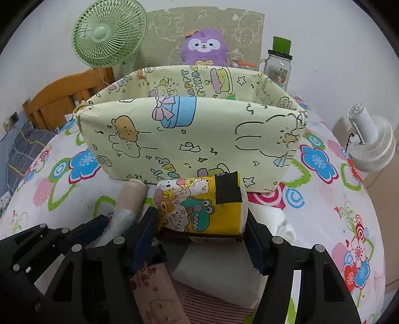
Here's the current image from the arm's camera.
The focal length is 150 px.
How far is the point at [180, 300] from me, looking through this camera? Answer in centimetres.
9.0 centimetres, roughly.
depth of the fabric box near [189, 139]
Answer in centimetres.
10.8 centimetres from the camera.
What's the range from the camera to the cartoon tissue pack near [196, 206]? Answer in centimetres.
It's roughly 10.1 centimetres from the lens.
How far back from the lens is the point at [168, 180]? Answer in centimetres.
Close to 13.2 centimetres.
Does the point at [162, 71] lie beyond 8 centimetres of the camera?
Yes.
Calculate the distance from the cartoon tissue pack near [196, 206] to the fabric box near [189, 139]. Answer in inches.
Close to 1.8 inches.
